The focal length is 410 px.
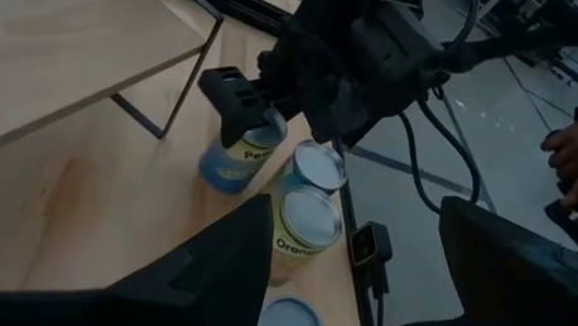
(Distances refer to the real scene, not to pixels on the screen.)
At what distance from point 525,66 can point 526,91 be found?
0.655 m

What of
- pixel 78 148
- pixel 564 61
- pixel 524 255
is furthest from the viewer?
pixel 564 61

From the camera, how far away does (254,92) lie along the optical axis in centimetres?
36.7

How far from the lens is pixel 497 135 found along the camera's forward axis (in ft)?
10.724

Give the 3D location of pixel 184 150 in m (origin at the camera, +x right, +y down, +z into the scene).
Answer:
(-0.123, -0.015, 0.501)

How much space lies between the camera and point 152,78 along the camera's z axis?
1.790ft

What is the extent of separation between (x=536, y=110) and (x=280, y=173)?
4.659 m

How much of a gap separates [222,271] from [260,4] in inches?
30.73

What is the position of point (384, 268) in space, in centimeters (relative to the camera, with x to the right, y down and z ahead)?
(11.6, 12.7, 49.0)

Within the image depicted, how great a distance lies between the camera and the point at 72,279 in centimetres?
36.1

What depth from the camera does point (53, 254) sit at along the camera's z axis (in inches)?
14.39

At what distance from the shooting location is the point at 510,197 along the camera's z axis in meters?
2.733

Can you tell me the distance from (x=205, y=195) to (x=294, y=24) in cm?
22.3

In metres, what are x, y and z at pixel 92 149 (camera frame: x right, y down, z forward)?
(-0.203, -0.014, 0.443)

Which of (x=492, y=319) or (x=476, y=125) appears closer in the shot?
(x=492, y=319)

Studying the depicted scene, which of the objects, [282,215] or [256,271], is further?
[282,215]

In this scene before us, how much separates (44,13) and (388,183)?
1.967 m

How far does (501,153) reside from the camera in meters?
3.100

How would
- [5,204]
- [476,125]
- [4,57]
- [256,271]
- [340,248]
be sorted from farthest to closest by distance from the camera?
[476,125] → [340,248] → [5,204] → [4,57] → [256,271]

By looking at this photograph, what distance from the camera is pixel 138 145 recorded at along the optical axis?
18.61 inches

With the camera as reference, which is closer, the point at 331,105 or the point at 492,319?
the point at 492,319

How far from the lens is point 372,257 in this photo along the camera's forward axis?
488 millimetres

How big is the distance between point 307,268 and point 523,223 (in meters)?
2.646
